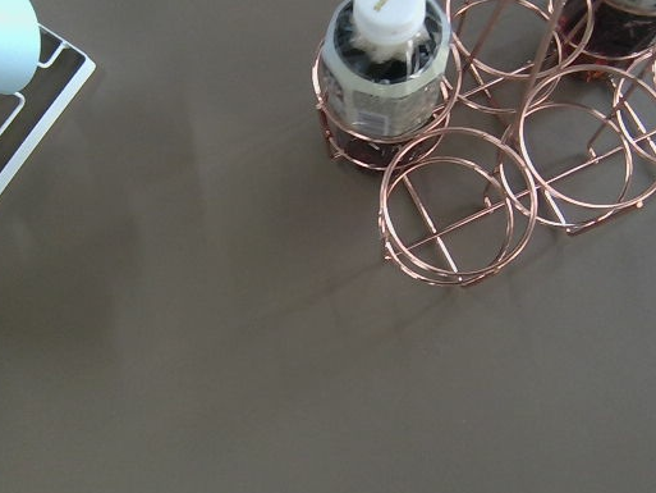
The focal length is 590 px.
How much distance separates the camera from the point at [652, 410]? Somewhere near 42.2 centimeters.
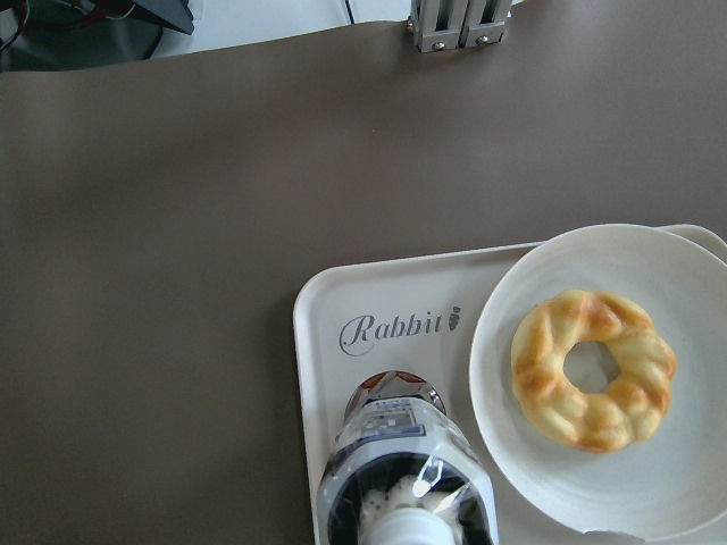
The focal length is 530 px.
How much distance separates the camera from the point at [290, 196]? Somewhere near 38.9 centimeters.
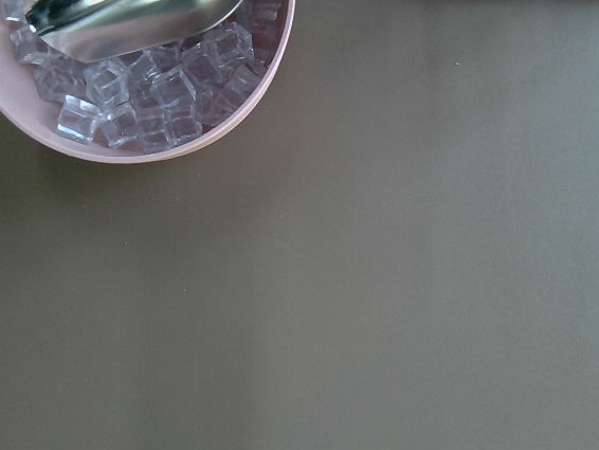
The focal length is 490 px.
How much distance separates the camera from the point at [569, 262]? Somewhere near 36.1 centimeters.
